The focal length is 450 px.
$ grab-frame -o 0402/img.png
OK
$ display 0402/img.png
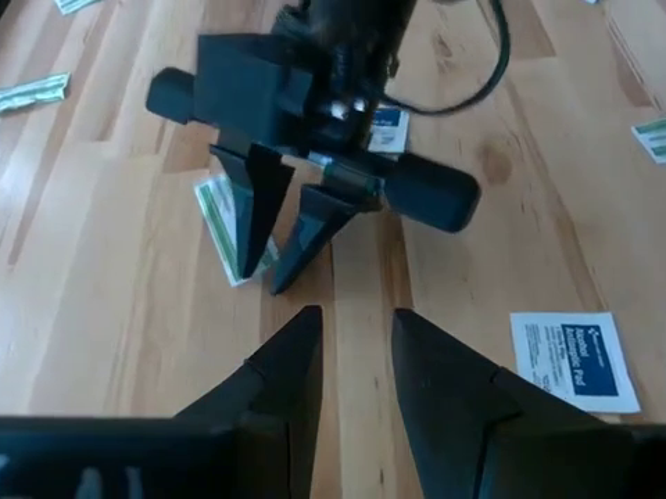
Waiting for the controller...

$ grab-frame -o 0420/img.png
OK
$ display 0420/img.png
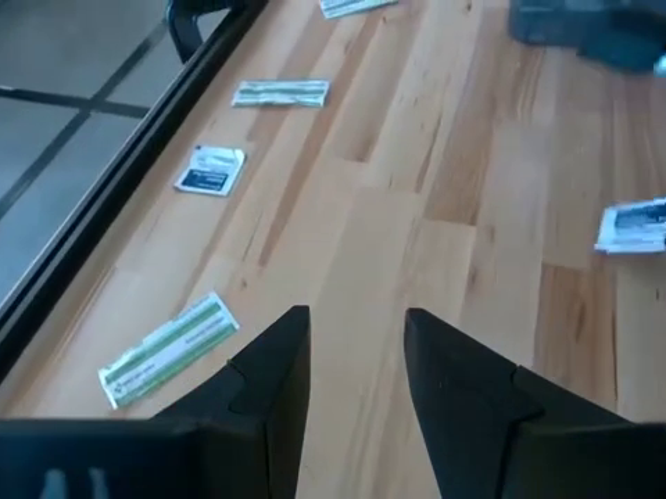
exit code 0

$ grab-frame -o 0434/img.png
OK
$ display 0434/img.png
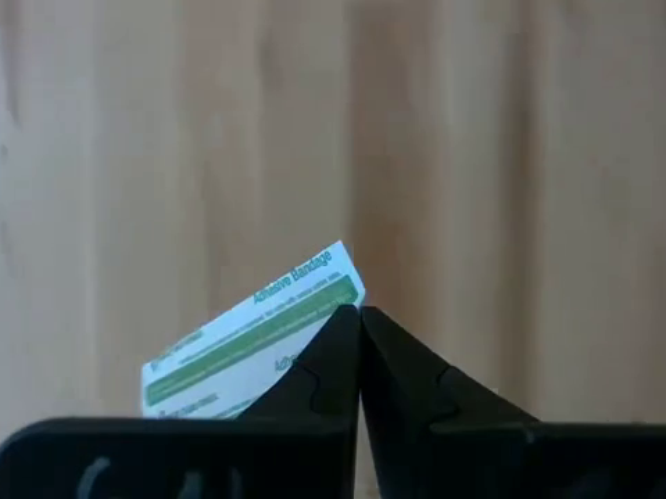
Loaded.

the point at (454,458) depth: 5.2 centimetres
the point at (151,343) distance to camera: 22.8 centimetres
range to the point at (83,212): 23.2 centimetres
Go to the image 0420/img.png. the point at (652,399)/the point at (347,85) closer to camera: the point at (652,399)
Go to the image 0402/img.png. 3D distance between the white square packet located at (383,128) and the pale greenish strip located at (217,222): 13.8 centimetres
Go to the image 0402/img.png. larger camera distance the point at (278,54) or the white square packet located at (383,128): the white square packet located at (383,128)
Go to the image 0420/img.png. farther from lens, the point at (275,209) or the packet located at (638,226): the point at (275,209)
